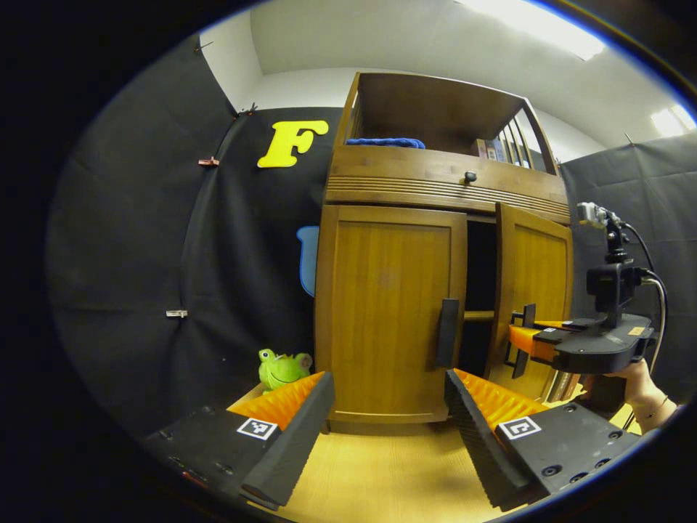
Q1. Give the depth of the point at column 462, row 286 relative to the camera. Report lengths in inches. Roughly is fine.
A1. 16 in.

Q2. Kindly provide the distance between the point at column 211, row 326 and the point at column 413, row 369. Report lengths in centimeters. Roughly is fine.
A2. 87 cm.

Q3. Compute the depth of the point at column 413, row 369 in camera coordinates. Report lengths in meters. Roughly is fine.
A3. 0.40 m.

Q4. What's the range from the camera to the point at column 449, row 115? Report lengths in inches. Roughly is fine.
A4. 26 in.

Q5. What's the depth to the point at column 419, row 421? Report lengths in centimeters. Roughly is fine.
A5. 39 cm.

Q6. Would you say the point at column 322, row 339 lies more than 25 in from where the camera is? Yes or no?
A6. No.

